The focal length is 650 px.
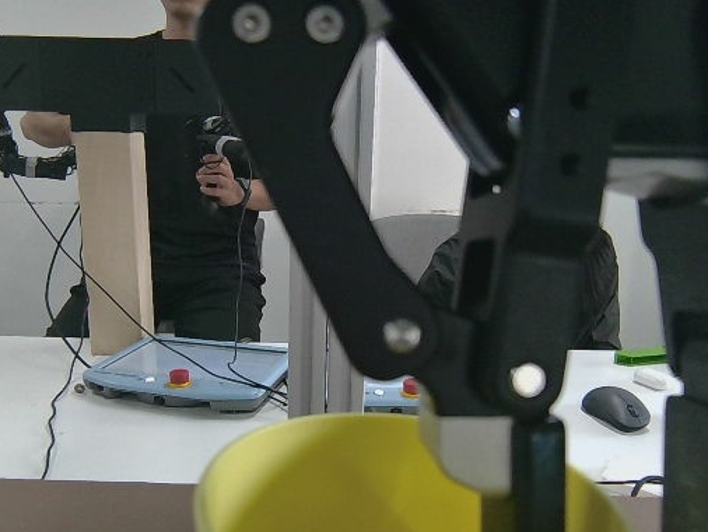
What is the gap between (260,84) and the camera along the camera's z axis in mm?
107

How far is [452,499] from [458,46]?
0.089 metres

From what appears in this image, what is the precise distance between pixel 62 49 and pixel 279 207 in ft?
3.597

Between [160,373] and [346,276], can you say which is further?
[160,373]

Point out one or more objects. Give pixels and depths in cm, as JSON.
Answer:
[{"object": "cup", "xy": [343, 528], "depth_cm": 13.5}]

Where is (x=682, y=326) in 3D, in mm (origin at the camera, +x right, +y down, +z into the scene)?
(67, 13, 135)

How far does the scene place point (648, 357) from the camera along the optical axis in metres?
1.197

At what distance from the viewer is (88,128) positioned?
1076 mm

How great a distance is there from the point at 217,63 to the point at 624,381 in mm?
1145

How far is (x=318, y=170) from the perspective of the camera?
108 millimetres

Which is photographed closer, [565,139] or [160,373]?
[565,139]

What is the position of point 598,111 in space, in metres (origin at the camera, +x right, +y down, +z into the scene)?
(0.038, -0.024, 0.105)

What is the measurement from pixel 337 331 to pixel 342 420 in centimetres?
4.0

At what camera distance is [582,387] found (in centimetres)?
108.4

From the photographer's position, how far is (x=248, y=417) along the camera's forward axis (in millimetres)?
936

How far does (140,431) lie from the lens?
0.880 meters

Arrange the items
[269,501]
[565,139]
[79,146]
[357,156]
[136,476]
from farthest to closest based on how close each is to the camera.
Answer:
[79,146], [136,476], [357,156], [269,501], [565,139]

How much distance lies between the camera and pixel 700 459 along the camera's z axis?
0.420 ft
